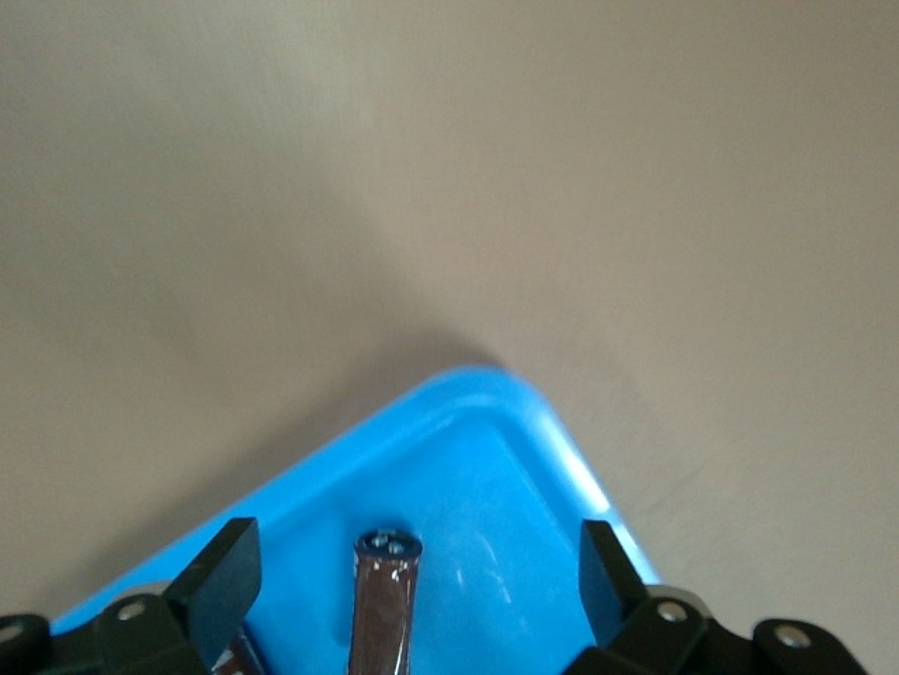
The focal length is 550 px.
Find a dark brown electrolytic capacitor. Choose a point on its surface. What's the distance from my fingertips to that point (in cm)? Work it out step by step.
Where the fingertips would meet: pixel (419, 549), depth ≈ 16.4 cm
Dark brown electrolytic capacitor: pixel (388, 554), depth ≈ 21.4 cm
Forward = object depth - fingertip depth = 21.4 - 16.4 = 5.0 cm
Right of the fingertips ≈ -1.6 cm
Down from the fingertips ≈ 2.1 cm
Distance = √(forward² + right² + down²) = √(5.0² + (-1.6)² + 2.1²) = 5.7 cm
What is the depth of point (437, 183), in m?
0.235
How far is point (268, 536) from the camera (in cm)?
23.0
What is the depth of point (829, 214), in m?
0.242
